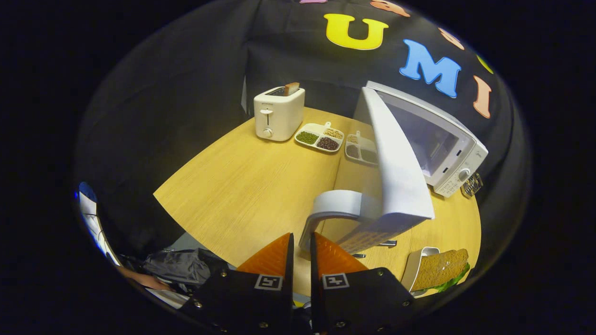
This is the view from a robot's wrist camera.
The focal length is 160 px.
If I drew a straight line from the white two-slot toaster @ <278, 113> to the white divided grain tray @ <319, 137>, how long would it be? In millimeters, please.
185 mm.
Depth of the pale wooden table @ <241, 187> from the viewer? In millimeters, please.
373 mm.
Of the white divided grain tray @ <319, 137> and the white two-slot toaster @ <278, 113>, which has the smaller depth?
The white two-slot toaster.
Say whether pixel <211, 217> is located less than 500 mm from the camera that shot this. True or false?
True.
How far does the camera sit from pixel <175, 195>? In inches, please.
12.9 in.
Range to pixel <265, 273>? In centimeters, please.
6.9 cm.
